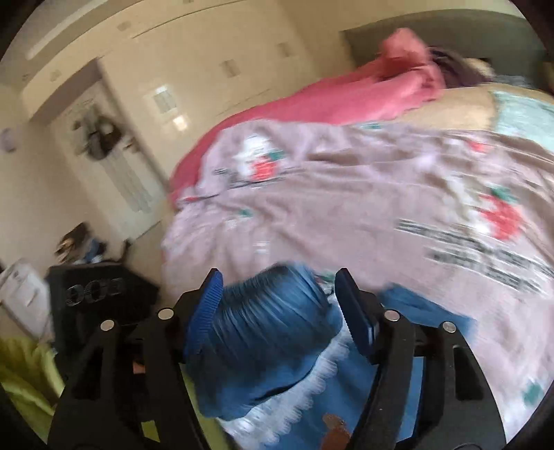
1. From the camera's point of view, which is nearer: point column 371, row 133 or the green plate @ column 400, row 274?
no green plate in this image
